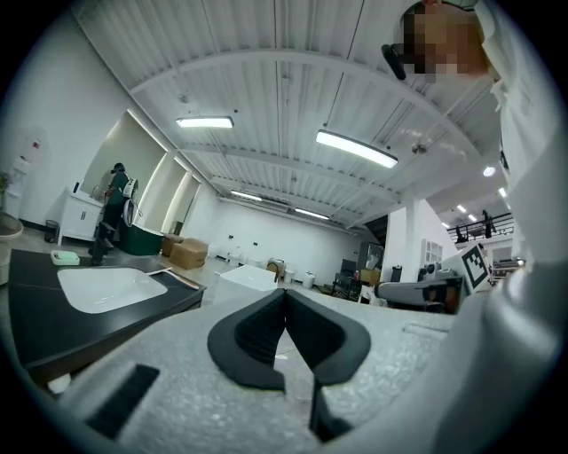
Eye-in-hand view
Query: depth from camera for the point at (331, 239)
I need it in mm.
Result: 5154 mm from the camera.
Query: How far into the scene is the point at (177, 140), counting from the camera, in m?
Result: The camera is 2.470 m from the point at (177, 140).
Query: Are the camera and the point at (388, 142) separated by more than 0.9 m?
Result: yes
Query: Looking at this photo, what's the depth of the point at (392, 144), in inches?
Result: It's roughly 59.2 in from the lens.
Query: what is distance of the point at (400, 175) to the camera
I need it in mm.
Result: Maybe 2007 mm.
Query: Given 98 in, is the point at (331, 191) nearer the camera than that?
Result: no
